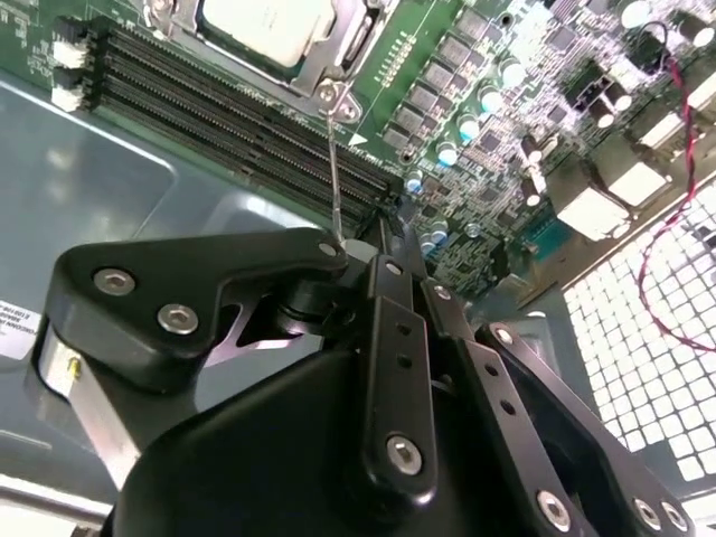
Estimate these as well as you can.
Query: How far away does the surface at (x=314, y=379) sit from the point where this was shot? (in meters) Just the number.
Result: 0.079
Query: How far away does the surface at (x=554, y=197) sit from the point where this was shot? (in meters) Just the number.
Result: 0.191
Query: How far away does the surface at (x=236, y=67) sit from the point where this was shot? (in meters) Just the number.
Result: 0.182
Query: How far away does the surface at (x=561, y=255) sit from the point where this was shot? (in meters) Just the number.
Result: 0.209
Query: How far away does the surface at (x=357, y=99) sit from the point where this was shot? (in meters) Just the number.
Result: 0.188
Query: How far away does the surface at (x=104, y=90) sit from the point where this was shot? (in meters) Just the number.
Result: 0.194
